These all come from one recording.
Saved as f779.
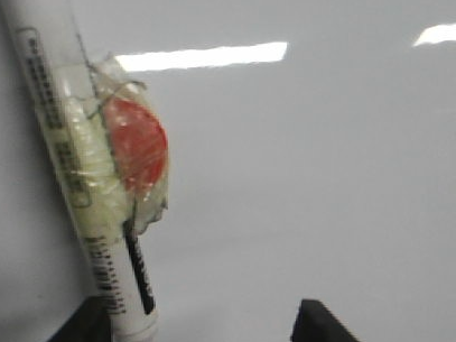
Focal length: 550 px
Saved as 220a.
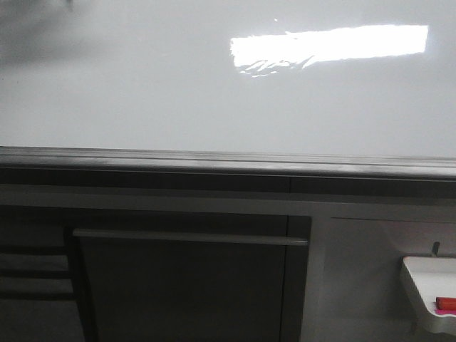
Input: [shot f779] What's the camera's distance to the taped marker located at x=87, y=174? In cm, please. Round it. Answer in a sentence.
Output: The distance between the camera and the taped marker located at x=87, y=174 comes out to 14 cm.
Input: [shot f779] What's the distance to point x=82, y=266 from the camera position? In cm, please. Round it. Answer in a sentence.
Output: The depth of point x=82, y=266 is 17 cm.
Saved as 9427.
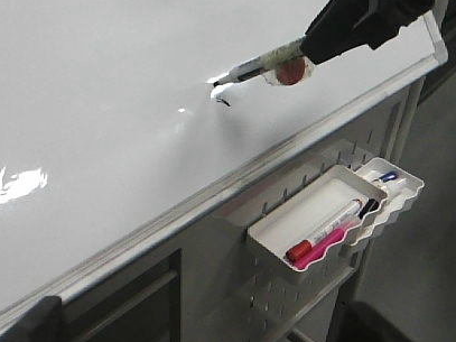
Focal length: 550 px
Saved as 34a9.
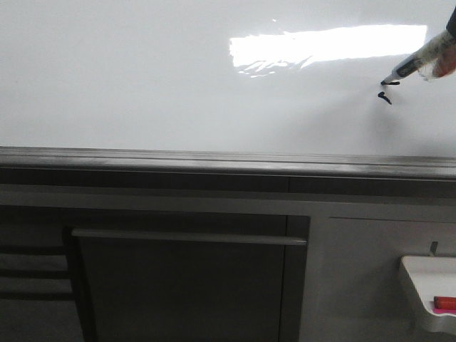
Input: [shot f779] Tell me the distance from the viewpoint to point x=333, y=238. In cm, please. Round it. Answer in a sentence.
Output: Seen from the camera, point x=333, y=238 lies at a depth of 19 cm.
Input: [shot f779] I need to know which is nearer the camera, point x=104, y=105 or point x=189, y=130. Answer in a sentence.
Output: Looking at point x=104, y=105 and point x=189, y=130, what sits nearer the lens is point x=104, y=105.
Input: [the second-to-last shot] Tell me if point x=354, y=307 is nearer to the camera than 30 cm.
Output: Yep
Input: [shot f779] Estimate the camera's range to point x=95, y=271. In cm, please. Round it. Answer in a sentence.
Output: The range from the camera to point x=95, y=271 is 15 cm.
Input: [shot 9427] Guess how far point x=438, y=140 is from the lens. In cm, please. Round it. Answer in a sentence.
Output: In camera coordinates, point x=438, y=140 has a depth of 227 cm.
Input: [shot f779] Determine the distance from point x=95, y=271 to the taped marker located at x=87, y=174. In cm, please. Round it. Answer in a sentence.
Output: From point x=95, y=271 to the taped marker located at x=87, y=174 it is 3 cm.
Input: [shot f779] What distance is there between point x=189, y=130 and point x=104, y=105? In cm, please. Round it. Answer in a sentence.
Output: The segment joining point x=189, y=130 and point x=104, y=105 has a length of 3 cm.
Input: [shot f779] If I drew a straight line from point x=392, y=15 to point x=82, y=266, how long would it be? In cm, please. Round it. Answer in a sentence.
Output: Between point x=392, y=15 and point x=82, y=266, the distance is 12 cm.
